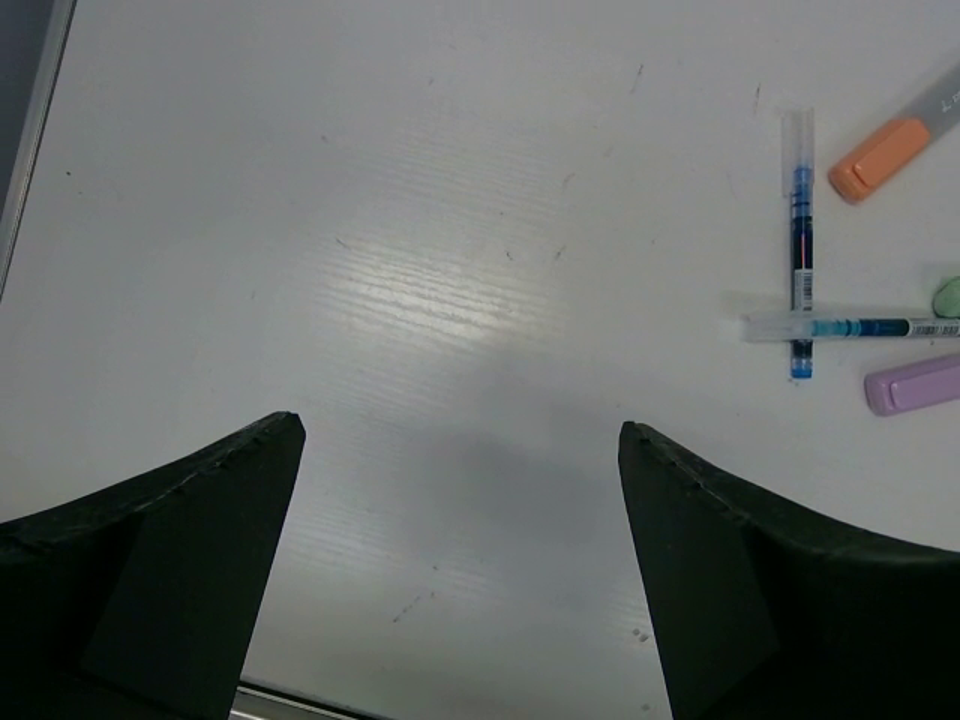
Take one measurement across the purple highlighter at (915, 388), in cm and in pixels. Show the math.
Actual size ~ 2.3 cm
Opposite edges: (910, 365), (920, 407)
Apparent size = sqrt((920 - 910)**2 + (407 - 365)**2) = 43 px
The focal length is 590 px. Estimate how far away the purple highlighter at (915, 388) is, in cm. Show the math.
Depth = focal length * actual size / apparent size = 590 * 2.3 / 43 = 31.6 cm
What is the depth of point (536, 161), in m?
0.313
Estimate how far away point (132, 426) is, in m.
0.321
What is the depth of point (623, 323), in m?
0.314
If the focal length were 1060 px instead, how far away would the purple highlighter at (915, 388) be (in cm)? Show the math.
Depth = focal length * actual size / apparent size = 1060 * 2.3 / 43 = 56.7 cm
